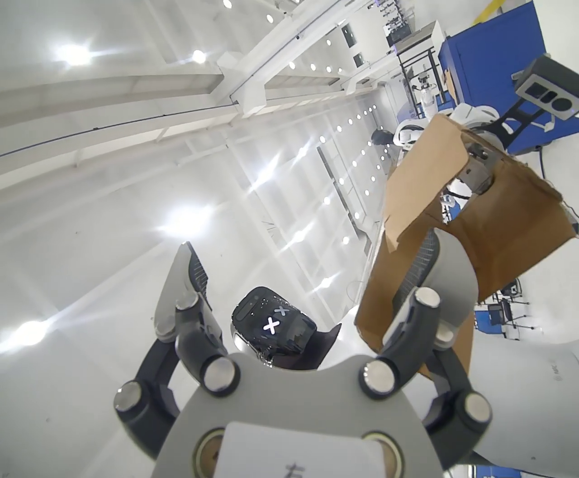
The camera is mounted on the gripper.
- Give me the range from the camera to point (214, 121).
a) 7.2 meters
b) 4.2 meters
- b
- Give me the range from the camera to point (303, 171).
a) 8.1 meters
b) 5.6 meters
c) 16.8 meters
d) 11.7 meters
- b
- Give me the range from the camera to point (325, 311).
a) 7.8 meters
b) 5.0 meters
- b
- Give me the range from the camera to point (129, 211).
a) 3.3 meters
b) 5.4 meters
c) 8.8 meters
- a
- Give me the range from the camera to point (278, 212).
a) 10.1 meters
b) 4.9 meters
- b
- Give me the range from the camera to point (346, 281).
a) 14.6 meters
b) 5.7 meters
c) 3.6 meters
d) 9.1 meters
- b
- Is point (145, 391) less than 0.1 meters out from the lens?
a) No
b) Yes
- b
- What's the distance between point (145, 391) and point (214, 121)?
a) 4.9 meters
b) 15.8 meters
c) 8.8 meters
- a
